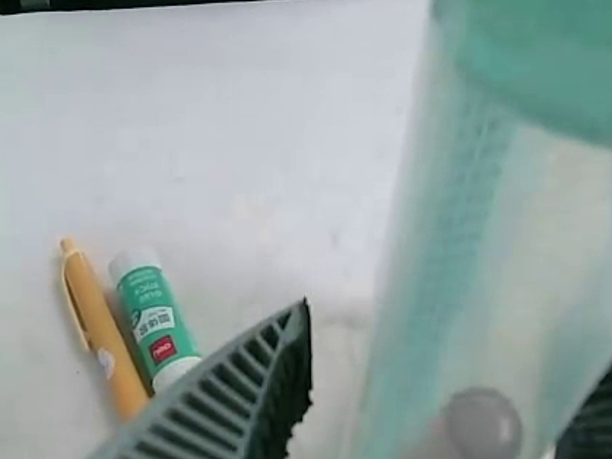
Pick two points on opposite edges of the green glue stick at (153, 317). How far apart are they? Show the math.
Real size ~ 1.9 cm
Edge pixels: (130, 326), (178, 308)
Size in the image = sqrt((178 - 130)**2 + (326 - 308)**2) = 51 px
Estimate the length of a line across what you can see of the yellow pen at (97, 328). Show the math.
Real size ~ 1.5 cm
Edge pixels: (80, 336), (114, 321)
Size in the image = sqrt((114 - 80)**2 + (336 - 321)**2) = 37 px
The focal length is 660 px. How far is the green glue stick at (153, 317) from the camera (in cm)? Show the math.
Distance from the camera = focal length * real size / size in the image = 660 * 1.9 / 51 = 24.6 cm
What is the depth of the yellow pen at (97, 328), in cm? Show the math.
Distance from the camera = focal length * real size / size in the image = 660 * 1.5 / 37 = 26.8 cm
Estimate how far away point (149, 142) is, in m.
0.359
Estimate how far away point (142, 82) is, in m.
0.399
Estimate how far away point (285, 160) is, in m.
0.346
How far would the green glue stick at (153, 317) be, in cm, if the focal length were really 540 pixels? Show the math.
Distance from the camera = focal length * real size / size in the image = 540 * 1.9 / 51 = 20.1 cm
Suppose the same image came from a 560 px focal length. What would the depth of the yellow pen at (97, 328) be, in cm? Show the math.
Distance from the camera = focal length * real size / size in the image = 560 * 1.5 / 37 = 22.7 cm
